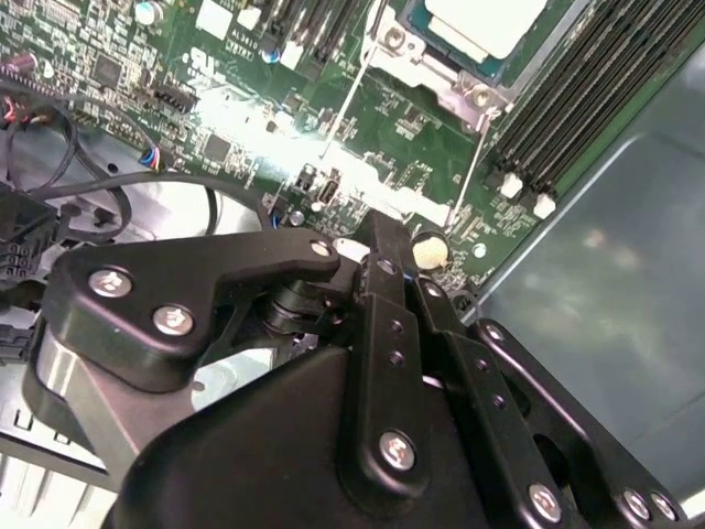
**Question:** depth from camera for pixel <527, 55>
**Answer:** 0.190 m

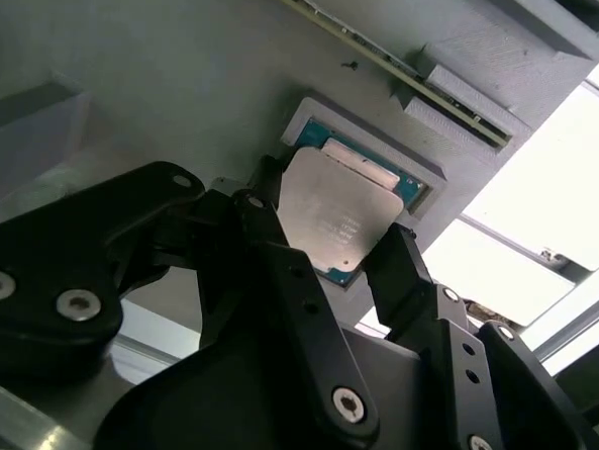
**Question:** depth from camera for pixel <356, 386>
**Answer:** 0.067 m

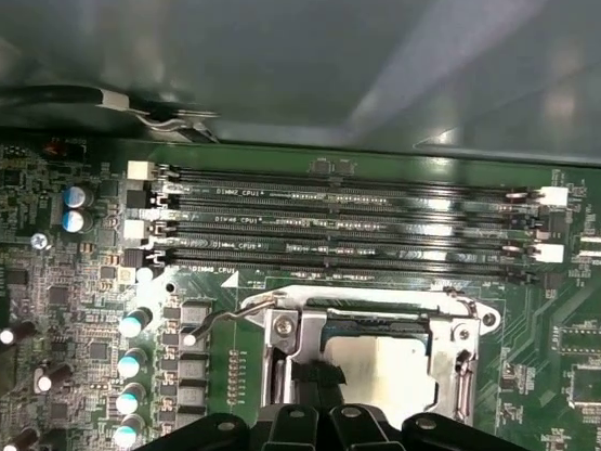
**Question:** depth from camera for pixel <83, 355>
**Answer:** 0.166 m

